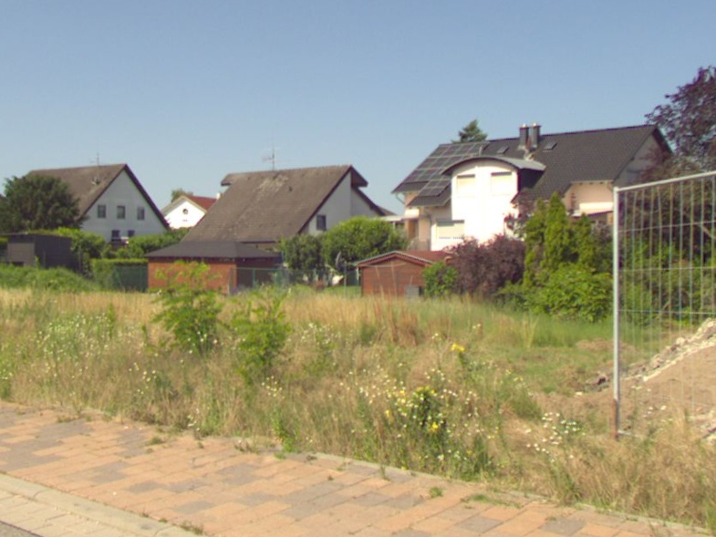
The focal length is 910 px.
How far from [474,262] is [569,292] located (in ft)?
17.5

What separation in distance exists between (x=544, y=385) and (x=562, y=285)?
50.3 ft

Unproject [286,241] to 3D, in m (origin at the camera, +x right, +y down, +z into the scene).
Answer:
(-5.33, -1.97, 66.91)

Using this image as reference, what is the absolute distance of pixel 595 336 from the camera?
91.2 ft

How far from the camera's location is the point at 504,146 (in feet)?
212

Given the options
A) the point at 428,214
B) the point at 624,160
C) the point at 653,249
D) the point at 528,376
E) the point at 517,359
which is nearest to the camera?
the point at 528,376

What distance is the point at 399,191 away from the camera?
212 ft

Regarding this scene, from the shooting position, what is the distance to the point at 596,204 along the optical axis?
184ft

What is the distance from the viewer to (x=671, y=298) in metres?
33.9

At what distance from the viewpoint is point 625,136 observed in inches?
2337

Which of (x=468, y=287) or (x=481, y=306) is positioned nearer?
(x=481, y=306)

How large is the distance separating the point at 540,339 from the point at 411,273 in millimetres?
14506

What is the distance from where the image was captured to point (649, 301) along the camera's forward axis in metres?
34.0

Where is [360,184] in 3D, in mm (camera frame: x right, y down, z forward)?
(90, -6585, 73433)

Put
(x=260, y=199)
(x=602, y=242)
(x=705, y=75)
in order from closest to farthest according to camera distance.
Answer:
(x=705, y=75) → (x=602, y=242) → (x=260, y=199)

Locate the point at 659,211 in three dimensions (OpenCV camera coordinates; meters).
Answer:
(11.02, -2.14, 35.66)

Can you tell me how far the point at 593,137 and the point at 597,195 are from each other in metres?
6.31

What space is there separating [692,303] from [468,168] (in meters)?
26.6

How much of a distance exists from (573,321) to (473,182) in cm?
3013

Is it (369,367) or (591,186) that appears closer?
(369,367)

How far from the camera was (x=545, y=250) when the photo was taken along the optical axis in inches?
1358

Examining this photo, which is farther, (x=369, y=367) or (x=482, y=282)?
(x=482, y=282)

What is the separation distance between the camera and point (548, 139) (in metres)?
63.1
